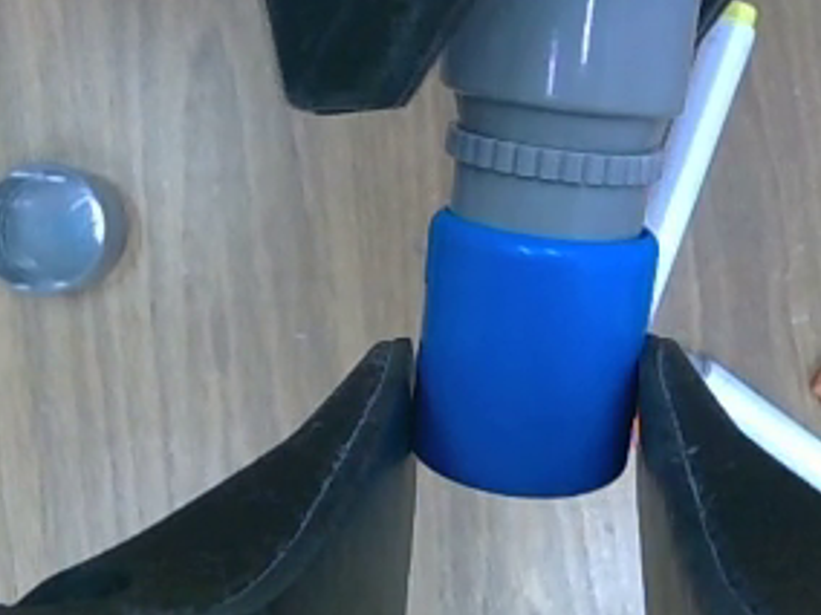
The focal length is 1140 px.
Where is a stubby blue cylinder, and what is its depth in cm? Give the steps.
Pixel: (530, 342)
Edges: (516, 496), (543, 237)
Apparent size = √((543 - 516)² + (496 - 237)²) = 260 px
Physical size ≈ 3.0 cm
Distance = focal length · physical size / apparent size = 1140 · 3.0 / 260 = 13.2 cm
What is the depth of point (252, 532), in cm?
8.5
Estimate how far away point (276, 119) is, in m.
0.299
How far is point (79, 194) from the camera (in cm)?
28.3
